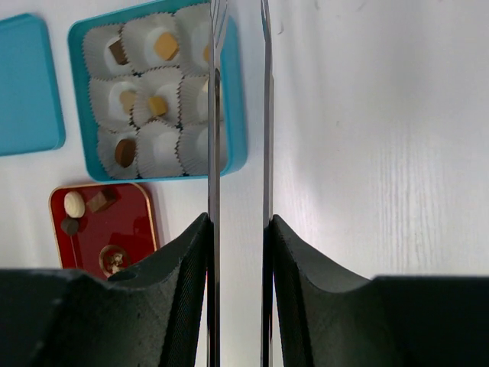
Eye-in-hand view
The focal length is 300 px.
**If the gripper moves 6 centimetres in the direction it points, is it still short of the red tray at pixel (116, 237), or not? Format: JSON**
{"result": true}

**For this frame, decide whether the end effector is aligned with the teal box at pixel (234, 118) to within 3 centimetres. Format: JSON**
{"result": false}

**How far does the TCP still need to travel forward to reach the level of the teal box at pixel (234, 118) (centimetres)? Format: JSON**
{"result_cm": 17.0}

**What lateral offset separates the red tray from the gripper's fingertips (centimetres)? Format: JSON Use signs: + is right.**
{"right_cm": -18.1}

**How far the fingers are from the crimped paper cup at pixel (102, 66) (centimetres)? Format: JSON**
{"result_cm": 32.9}

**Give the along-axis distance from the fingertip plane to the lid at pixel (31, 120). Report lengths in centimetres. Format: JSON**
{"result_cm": 26.7}

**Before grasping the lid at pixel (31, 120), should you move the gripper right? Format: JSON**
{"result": false}

